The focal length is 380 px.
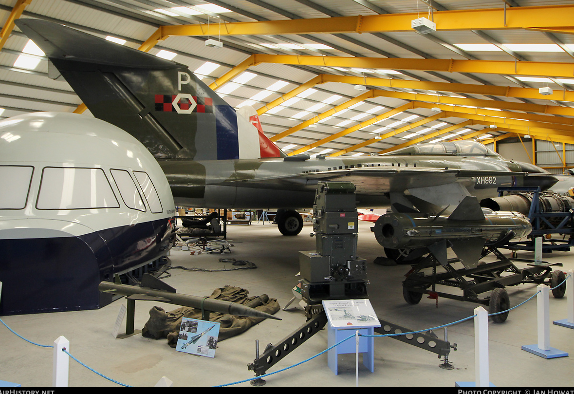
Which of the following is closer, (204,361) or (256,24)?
(204,361)

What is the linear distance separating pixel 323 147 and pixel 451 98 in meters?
20.5

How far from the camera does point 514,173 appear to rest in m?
8.21

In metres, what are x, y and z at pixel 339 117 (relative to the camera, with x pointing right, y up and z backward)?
(4.50, 6.79, -32.22)

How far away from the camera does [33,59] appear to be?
54.7 ft

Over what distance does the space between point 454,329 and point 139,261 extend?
5013 mm

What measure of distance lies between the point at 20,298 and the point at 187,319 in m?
2.67

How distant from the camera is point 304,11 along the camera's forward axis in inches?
515

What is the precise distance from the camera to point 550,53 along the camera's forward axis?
12915 millimetres

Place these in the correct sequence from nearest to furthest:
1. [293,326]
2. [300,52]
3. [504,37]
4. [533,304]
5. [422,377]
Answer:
[422,377]
[293,326]
[533,304]
[504,37]
[300,52]

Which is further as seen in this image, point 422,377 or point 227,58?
point 227,58

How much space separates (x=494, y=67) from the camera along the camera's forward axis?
575 inches

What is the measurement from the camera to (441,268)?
9.27 meters

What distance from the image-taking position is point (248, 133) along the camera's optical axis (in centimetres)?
1025

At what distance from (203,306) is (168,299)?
22.4 inches

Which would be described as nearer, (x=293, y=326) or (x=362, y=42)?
(x=293, y=326)

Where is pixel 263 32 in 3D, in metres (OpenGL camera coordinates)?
(-0.88, 6.17, -14.14)

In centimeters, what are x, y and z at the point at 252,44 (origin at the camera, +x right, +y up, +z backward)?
(-167, 737, -1814)

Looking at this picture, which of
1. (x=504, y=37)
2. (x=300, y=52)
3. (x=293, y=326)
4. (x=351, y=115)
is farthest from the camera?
(x=351, y=115)

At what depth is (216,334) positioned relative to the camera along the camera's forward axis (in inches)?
151

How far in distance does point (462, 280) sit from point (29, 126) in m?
7.02

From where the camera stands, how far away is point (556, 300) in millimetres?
6336

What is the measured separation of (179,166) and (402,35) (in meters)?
9.97
